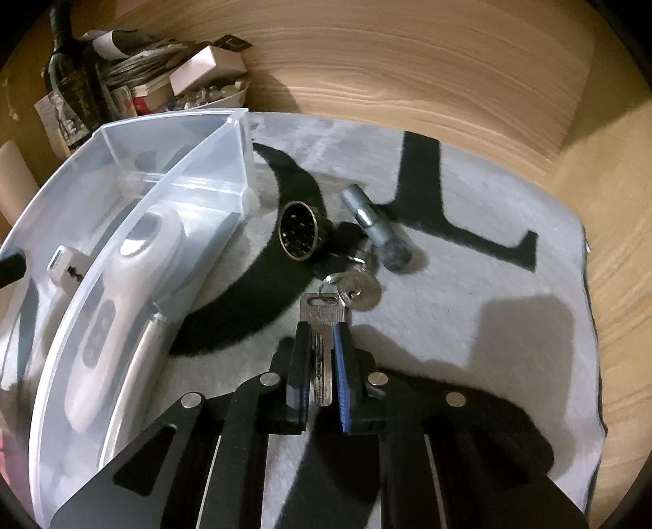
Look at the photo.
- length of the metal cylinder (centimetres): 6
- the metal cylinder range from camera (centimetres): 15
